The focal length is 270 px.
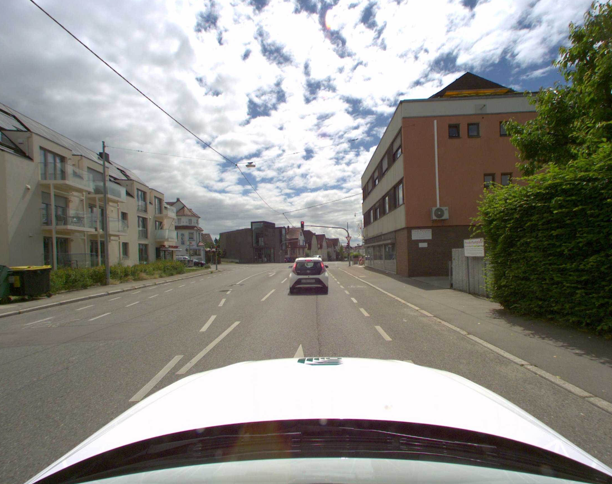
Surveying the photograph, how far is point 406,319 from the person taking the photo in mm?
6253

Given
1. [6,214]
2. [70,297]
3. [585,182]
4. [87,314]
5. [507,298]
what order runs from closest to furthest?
[585,182] → [507,298] → [87,314] → [70,297] → [6,214]

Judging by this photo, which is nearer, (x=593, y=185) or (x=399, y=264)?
(x=593, y=185)

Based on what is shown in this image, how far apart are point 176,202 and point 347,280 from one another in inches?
2077

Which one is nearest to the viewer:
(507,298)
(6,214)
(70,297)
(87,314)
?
(507,298)

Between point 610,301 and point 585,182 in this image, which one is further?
point 585,182

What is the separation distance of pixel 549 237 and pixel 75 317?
11847 mm

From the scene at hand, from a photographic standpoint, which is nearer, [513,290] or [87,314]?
[513,290]

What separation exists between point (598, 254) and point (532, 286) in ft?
5.08

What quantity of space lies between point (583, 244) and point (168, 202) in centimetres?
6629

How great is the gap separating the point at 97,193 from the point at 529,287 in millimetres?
26361

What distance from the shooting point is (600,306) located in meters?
4.09

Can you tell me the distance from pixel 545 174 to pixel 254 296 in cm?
913

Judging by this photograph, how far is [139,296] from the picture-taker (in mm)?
12198

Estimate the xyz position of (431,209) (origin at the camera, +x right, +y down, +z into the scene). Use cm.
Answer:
(742, -187, 1575)

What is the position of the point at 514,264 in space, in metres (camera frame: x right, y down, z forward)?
(4.61, 0.48, 5.76)

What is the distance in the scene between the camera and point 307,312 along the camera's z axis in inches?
288

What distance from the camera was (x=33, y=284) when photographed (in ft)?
36.2

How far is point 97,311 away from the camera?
888 centimetres

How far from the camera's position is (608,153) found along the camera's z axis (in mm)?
4288

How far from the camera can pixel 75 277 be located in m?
13.7

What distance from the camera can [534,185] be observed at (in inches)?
207

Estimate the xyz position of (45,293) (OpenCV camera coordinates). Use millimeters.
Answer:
(-10883, 2142, 11708)
